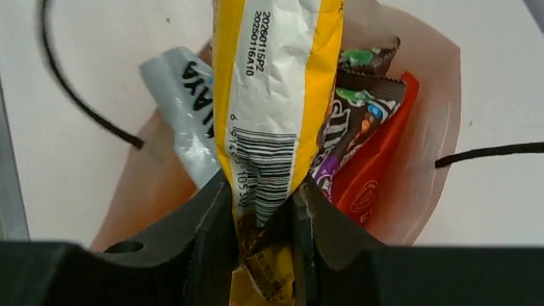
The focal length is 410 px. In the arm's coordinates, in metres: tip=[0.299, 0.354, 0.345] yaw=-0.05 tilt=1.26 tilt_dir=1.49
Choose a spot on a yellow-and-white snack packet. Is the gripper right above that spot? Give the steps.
Yellow-and-white snack packet: at (278, 70)
Where the gripper would land: (266, 173)
Offset right in the picture ≈ -0.002 m
Offset up in the picture ≈ 0.012 m
Picture right, in the arm's axes = (cos(yaw), sin(yaw)) = (cos(-0.05), sin(-0.05)) = (0.999, -0.050)
Picture up, in the arm's axes = (-sin(yaw), cos(yaw)) = (0.050, 0.999)
Move = offset right · picture right + offset up · picture up = -0.002 · (0.999, -0.050) + 0.012 · (0.050, 0.999) = (-0.001, 0.012) m
New position = tip + move = (0.299, 0.354) + (-0.001, 0.012) = (0.298, 0.366) m
Distance to move = √((-0.001)² + 0.012²) = 0.012 m
Lined up (within 0.02 m)? 0.012 < 0.02, so yes
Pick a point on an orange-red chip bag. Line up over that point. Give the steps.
Orange-red chip bag: at (364, 171)
Where the gripper would land: (266, 173)
Offset right in the picture ≈ 0.065 m
Offset up in the picture ≈ 0.026 m
Picture right, in the arm's axes = (cos(yaw), sin(yaw)) = (cos(-0.05), sin(-0.05)) = (0.999, -0.050)
Picture up, in the arm's axes = (-sin(yaw), cos(yaw)) = (0.050, 0.999)
Move = offset right · picture right + offset up · picture up = 0.065 · (0.999, -0.050) + 0.026 · (0.050, 0.999) = (0.066, 0.023) m
New position = tip + move = (0.299, 0.354) + (0.066, 0.023) = (0.365, 0.377) m
Distance to move = √(0.066² + 0.023²) = 0.070 m
Lined up before the move (within 0.02 m)? 0.070 ≥ 0.02, so no
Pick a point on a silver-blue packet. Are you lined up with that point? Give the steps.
Silver-blue packet: at (184, 113)
Where the gripper would land: (266, 173)
Offset right in the picture ≈ -0.040 m
Offset up in the picture ≈ 0.045 m
Picture right, in the arm's axes = (cos(yaw), sin(yaw)) = (cos(-0.05), sin(-0.05)) = (0.999, -0.050)
Picture up, in the arm's axes = (-sin(yaw), cos(yaw)) = (0.050, 0.999)
Move = offset right · picture right + offset up · picture up = -0.040 · (0.999, -0.050) + 0.045 · (0.050, 0.999) = (-0.038, 0.047) m
New position = tip + move = (0.299, 0.354) + (-0.038, 0.047) = (0.261, 0.401) m
Distance to move = √((-0.038)² + 0.047²) = 0.060 m
Lined up (within 0.02 m)? 0.060 ≥ 0.02, so no
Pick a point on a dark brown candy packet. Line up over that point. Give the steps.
Dark brown candy packet: at (358, 120)
Where the gripper would land: (266, 173)
Offset right in the picture ≈ 0.057 m
Offset up in the picture ≈ 0.052 m
Picture right, in the arm's axes = (cos(yaw), sin(yaw)) = (cos(-0.05), sin(-0.05)) = (0.999, -0.050)
Picture up, in the arm's axes = (-sin(yaw), cos(yaw)) = (0.050, 0.999)
Move = offset right · picture right + offset up · picture up = 0.057 · (0.999, -0.050) + 0.052 · (0.050, 0.999) = (0.060, 0.049) m
New position = tip + move = (0.299, 0.354) + (0.060, 0.049) = (0.359, 0.403) m
Distance to move = √(0.060² + 0.049²) = 0.077 m
Lined up before the move (within 0.02 m)? 0.077 ≥ 0.02, so no
